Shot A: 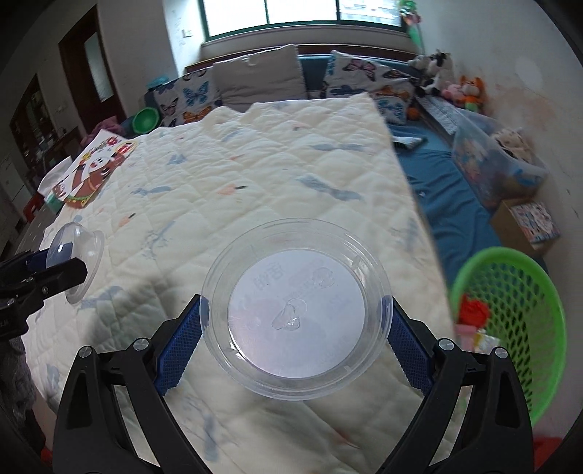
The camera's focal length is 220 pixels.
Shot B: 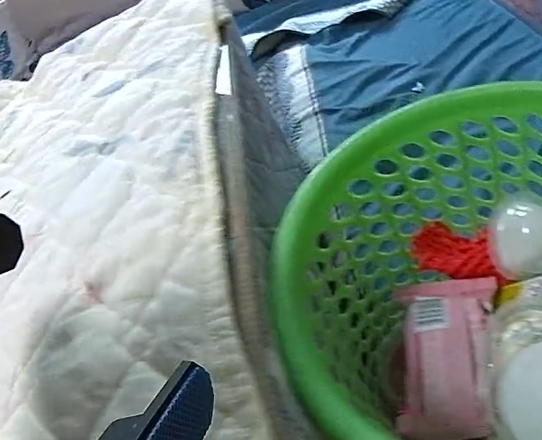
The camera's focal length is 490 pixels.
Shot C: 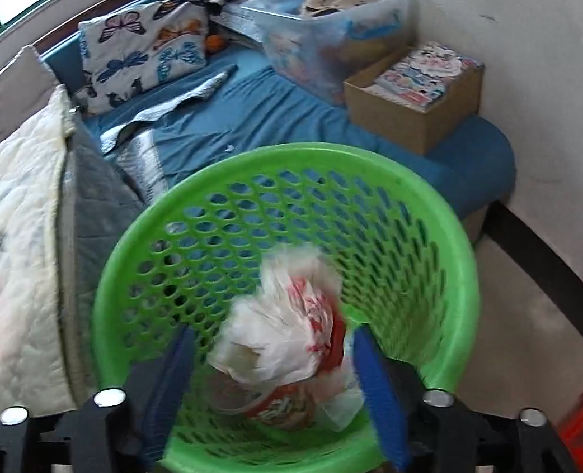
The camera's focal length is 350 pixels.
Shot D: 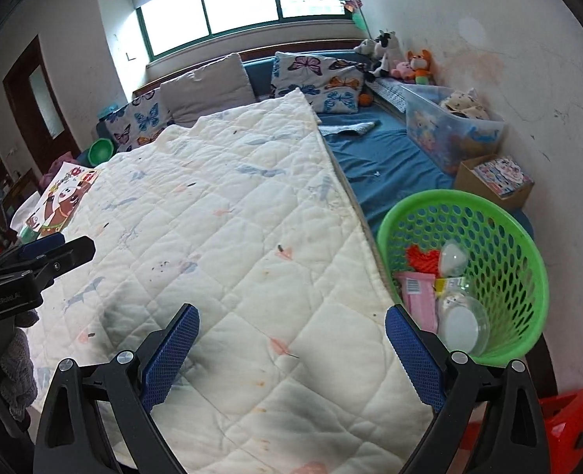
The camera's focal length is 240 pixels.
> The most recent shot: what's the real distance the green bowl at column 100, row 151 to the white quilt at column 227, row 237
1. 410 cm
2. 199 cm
2.
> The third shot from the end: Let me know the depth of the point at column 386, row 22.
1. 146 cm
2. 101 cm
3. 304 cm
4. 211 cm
2.
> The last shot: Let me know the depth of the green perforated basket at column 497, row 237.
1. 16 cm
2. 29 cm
2.
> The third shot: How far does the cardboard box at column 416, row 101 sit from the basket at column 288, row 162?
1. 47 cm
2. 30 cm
1.
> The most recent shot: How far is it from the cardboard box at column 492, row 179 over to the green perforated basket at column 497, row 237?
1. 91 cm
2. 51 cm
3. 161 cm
2.
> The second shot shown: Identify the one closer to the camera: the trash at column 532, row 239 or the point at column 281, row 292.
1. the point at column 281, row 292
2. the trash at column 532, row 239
1.
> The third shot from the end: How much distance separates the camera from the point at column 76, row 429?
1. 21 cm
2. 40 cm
1.
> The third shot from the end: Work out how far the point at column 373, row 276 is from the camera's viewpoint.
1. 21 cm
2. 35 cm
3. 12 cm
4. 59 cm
2.
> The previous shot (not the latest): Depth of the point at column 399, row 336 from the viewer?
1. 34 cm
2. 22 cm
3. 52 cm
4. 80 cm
1.
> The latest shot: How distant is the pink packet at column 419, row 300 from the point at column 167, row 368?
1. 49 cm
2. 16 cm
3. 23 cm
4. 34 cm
4.
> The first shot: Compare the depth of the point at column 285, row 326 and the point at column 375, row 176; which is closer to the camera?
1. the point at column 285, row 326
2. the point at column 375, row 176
1.
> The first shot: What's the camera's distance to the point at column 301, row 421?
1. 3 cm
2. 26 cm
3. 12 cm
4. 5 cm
3.
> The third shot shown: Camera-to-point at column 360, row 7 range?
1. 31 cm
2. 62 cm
2.
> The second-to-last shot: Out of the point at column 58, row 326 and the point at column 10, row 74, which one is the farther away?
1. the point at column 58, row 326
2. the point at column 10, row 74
2.
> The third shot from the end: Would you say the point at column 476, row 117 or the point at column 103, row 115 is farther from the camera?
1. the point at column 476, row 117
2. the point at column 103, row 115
2.
